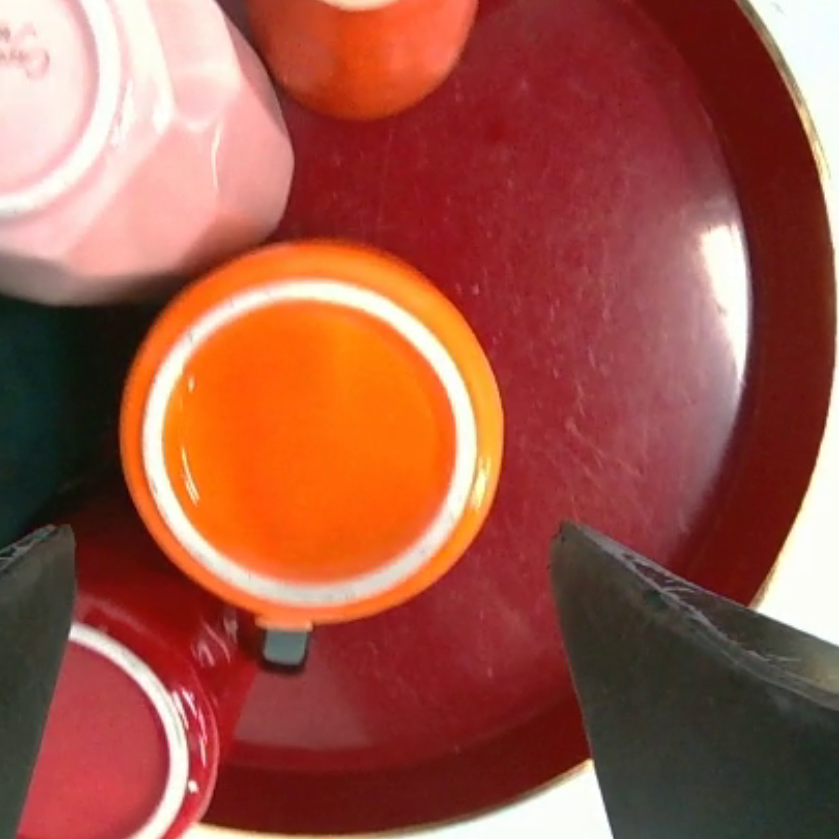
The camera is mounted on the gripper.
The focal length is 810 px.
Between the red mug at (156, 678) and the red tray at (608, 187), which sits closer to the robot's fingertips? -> The red mug
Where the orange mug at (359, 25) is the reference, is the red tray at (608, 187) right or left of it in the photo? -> Right
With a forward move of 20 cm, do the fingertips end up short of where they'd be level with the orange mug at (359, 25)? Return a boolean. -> False
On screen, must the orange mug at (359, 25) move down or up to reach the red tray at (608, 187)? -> Down
